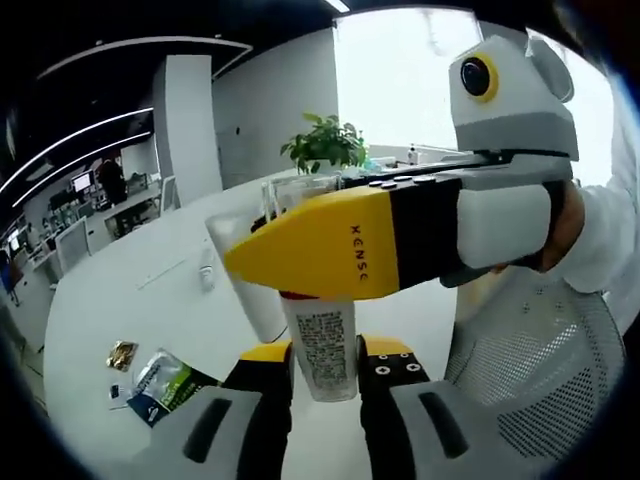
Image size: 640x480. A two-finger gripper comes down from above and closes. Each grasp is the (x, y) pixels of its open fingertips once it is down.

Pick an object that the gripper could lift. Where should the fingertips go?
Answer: [[197, 268], [223, 265]]

